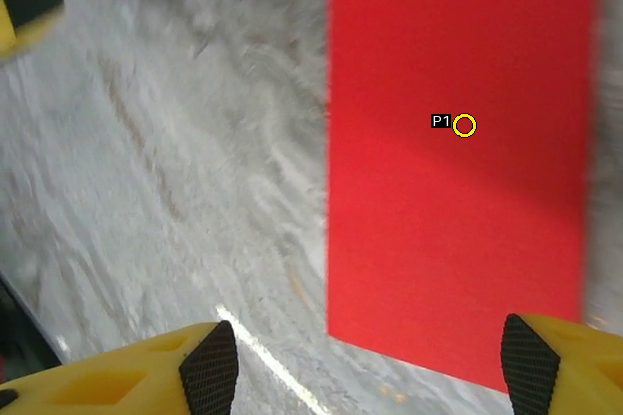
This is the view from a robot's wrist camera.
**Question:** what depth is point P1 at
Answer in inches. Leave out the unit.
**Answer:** 6.1

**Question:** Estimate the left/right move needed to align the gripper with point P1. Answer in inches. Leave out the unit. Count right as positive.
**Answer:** 1.4

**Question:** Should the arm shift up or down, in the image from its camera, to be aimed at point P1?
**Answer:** up

